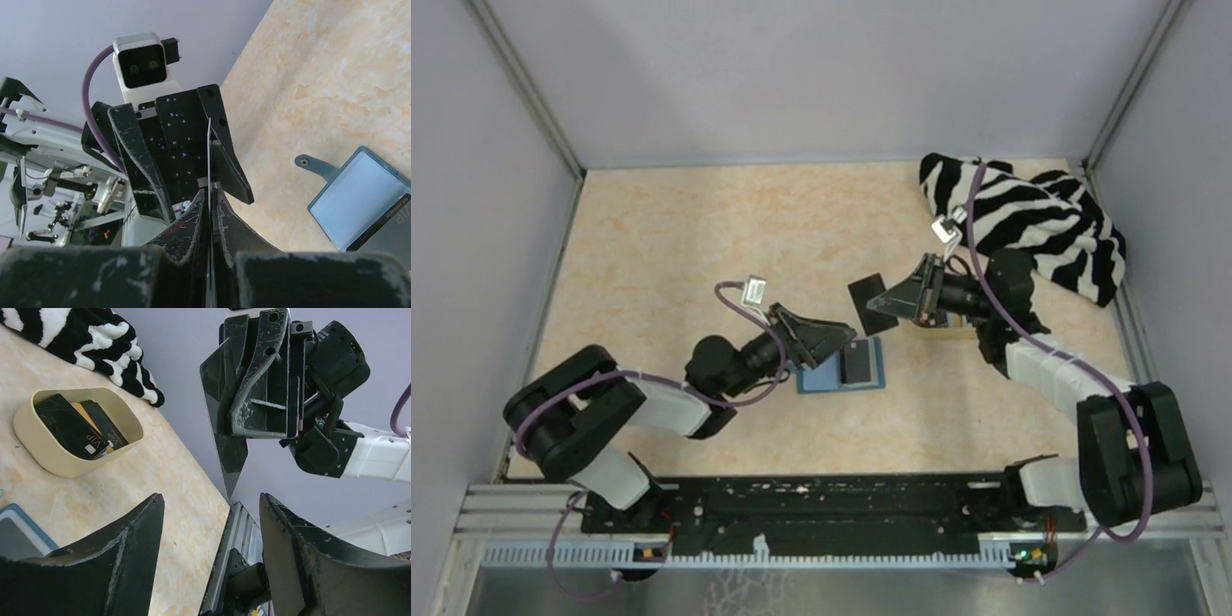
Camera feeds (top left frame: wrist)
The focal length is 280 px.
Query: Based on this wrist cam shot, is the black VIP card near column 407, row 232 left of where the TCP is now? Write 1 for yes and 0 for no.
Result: 0
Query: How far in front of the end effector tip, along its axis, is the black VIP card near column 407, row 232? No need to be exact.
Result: The fingertips would draw even with the black VIP card near column 407, row 232 after a forward move of 23 mm.
